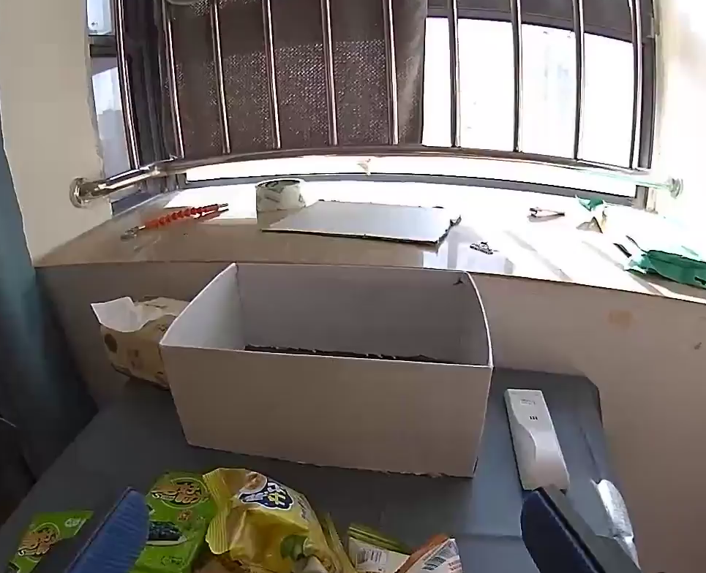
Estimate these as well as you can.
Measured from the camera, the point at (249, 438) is 39.5 cm away.
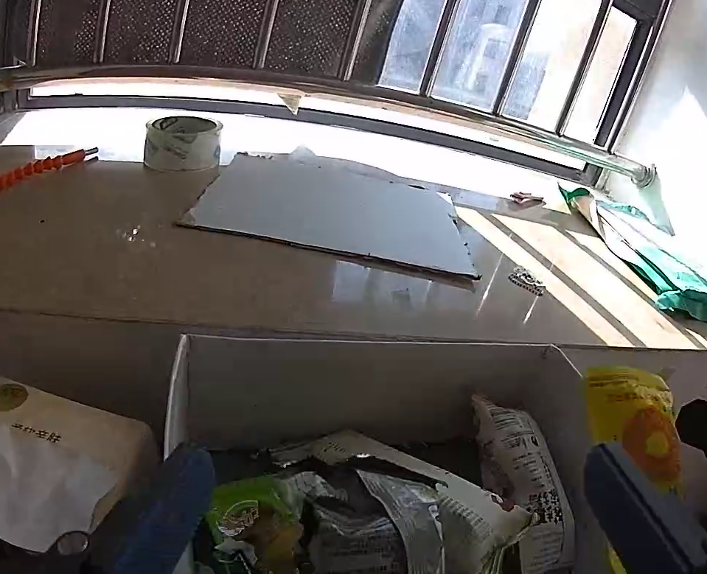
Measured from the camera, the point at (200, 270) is 33.8 cm away.
